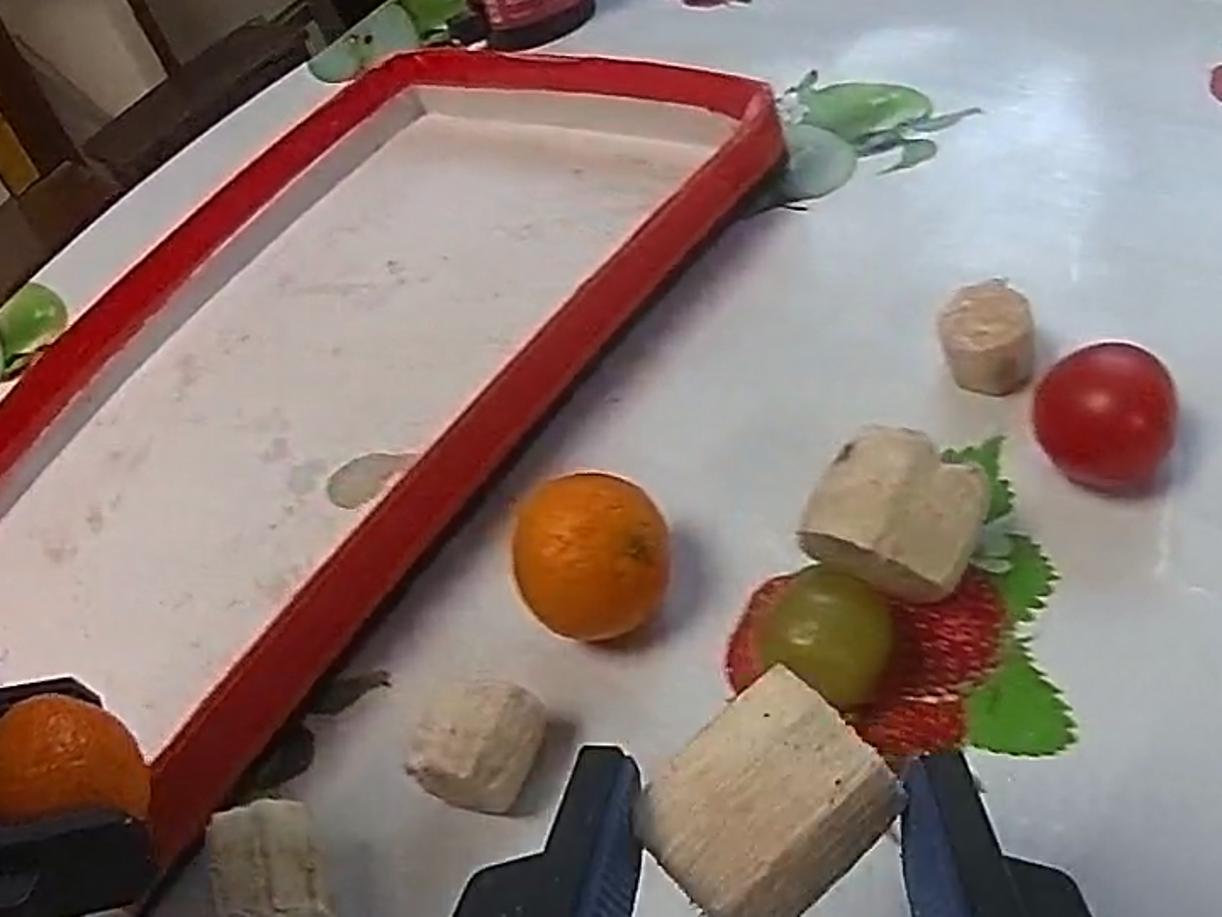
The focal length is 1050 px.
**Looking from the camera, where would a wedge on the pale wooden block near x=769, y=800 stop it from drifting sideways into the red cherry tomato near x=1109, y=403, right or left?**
right

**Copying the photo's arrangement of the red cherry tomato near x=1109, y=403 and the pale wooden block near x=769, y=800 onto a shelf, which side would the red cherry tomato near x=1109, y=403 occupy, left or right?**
right

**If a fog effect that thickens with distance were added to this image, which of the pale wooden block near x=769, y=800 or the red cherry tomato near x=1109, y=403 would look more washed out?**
the red cherry tomato

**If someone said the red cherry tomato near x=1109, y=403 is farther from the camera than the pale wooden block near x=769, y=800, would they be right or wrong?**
right

